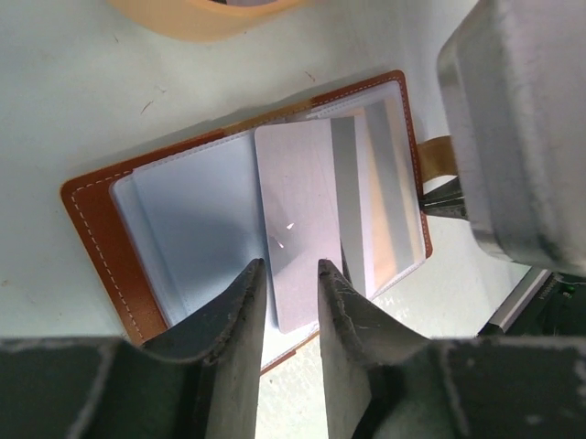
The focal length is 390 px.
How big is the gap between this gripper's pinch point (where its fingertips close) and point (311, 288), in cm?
2.5

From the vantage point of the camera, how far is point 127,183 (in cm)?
12.6

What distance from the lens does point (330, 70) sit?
0.173 m

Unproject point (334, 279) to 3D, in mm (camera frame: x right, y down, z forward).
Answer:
(13, 18, 119)

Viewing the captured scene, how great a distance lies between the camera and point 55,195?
0.123 m

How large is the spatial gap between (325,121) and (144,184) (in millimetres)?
76

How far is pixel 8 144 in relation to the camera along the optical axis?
11.4 centimetres

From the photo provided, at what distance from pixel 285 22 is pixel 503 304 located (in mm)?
252

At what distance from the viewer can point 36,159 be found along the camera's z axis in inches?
4.67

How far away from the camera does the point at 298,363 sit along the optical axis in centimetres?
18.8

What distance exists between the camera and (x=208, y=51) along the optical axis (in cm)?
14.2

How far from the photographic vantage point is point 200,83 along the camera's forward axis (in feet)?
0.468

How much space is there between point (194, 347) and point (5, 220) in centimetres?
8.6

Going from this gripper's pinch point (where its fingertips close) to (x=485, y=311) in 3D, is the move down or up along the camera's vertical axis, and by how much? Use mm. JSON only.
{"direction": "down", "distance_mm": 47}

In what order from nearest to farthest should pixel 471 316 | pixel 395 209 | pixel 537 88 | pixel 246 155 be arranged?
pixel 537 88, pixel 246 155, pixel 395 209, pixel 471 316

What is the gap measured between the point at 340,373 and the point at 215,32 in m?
0.110

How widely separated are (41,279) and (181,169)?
56 millimetres

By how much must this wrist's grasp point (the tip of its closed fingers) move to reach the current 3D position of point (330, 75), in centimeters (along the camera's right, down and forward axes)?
(1.7, -8.2, 2.4)

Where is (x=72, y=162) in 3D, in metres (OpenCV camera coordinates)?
(-0.070, -0.018, 0.124)

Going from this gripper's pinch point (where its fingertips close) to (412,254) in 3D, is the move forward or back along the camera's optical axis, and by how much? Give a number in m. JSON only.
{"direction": "forward", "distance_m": 0.053}

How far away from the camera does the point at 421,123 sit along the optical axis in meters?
0.211

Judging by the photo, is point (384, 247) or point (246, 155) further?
point (384, 247)

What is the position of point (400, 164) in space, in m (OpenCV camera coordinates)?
(0.052, -0.027, 0.189)

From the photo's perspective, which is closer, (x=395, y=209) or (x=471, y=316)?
(x=395, y=209)

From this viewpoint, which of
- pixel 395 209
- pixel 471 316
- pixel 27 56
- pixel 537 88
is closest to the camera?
pixel 537 88

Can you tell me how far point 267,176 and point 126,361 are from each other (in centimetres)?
11.9

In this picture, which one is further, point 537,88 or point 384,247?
point 384,247
